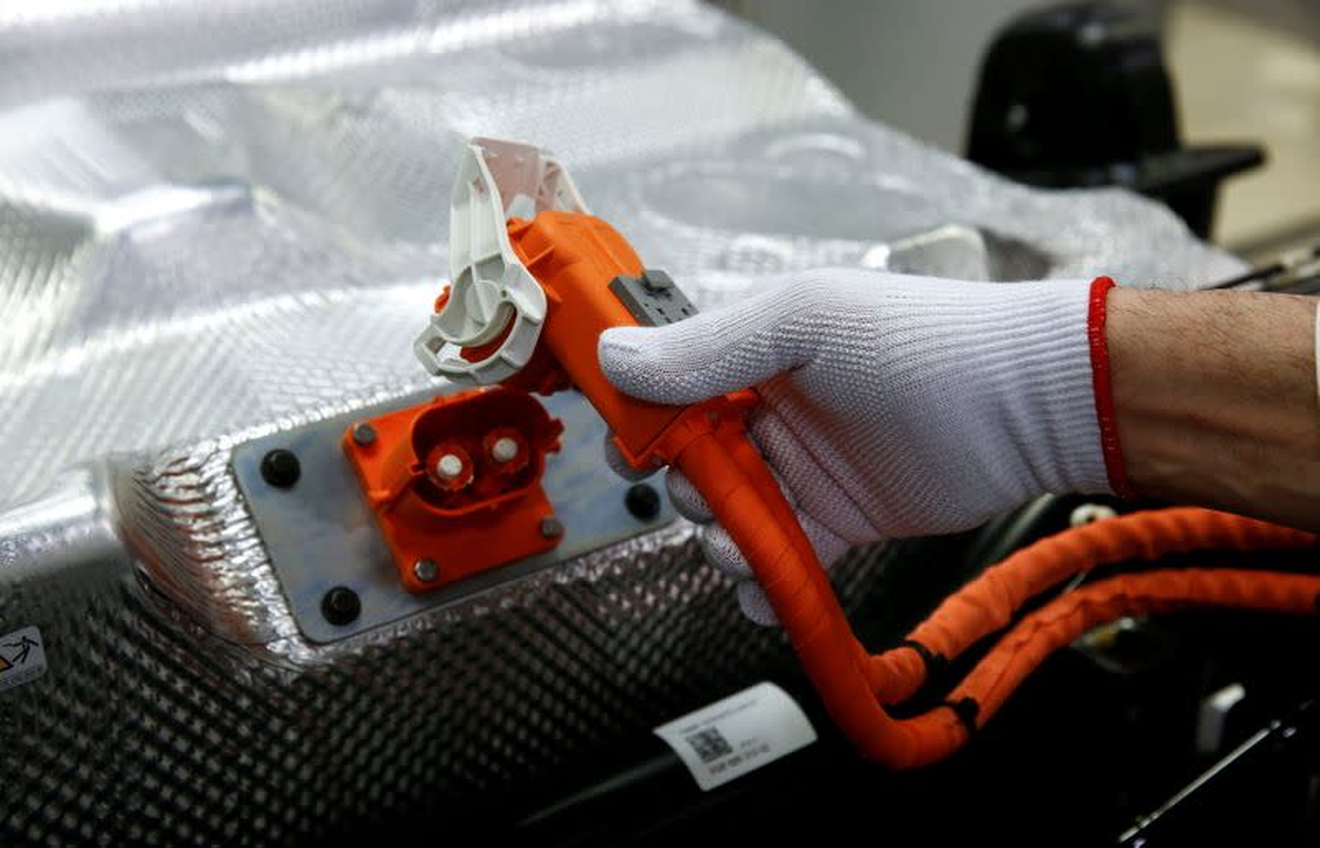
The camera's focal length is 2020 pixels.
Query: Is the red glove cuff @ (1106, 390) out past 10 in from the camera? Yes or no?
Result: yes
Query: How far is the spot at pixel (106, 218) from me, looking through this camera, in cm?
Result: around 92.1 cm
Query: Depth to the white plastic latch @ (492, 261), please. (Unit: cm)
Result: around 69.6 cm
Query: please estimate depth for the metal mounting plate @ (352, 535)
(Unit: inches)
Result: around 29.2 in
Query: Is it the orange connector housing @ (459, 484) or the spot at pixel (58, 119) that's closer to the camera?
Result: the orange connector housing @ (459, 484)
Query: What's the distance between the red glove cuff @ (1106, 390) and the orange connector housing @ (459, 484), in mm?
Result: around 230 mm
